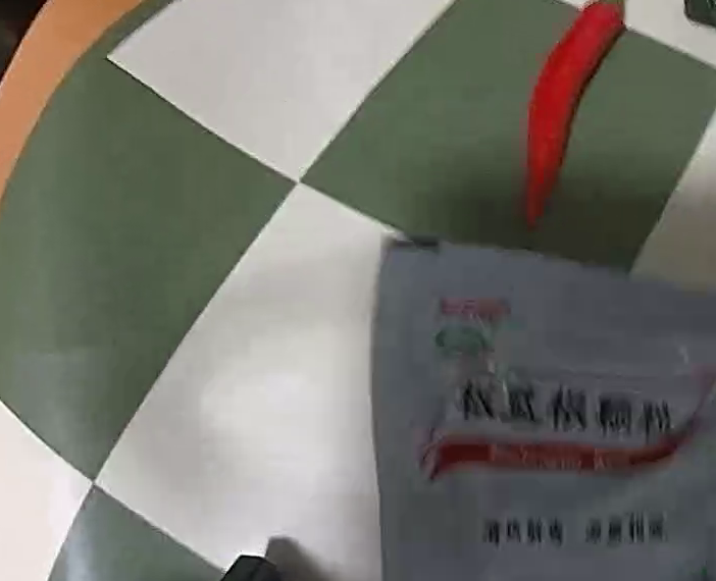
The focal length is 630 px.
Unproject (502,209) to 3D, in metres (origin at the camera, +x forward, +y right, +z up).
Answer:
(0.142, 0.033, 0.019)

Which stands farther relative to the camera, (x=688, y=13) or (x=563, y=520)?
(x=688, y=13)

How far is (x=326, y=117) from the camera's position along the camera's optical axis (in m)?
0.162

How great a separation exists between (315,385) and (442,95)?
0.079 metres

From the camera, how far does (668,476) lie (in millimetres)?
104

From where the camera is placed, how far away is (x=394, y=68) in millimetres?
162

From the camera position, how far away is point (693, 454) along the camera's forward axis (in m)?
0.104

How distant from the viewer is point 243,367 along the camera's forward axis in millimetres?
145

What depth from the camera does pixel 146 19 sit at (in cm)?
19.1

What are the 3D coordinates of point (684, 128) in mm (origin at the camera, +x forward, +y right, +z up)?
(140, 80, 44)

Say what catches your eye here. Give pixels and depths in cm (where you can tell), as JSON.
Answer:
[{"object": "grey sachet", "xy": [562, 488]}, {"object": "green-and-cream checked cloth", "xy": [206, 185], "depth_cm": 16.4}, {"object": "red chilli", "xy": [573, 88], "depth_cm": 14.3}]

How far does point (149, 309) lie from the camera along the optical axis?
6.14 inches

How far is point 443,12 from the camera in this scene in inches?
6.55

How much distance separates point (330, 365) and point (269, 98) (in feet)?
0.255

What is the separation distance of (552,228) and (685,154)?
4.1 cm

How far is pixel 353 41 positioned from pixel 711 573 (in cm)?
16.1

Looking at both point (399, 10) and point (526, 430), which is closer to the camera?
point (526, 430)

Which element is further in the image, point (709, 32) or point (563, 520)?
point (709, 32)
